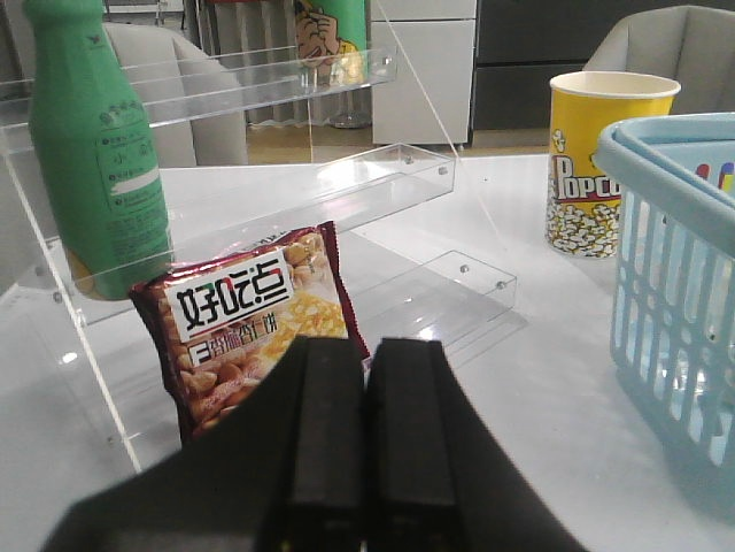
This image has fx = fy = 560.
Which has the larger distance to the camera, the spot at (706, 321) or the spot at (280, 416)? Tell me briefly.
The spot at (706, 321), by depth.
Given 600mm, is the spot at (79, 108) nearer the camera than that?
yes
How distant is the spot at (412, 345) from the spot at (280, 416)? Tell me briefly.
Straight line: 34mm.
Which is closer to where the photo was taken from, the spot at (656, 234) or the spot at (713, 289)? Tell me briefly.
The spot at (713, 289) is nearer.
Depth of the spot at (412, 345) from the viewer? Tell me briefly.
It's 109mm away.
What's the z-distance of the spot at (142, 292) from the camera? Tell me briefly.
Maybe 332mm.
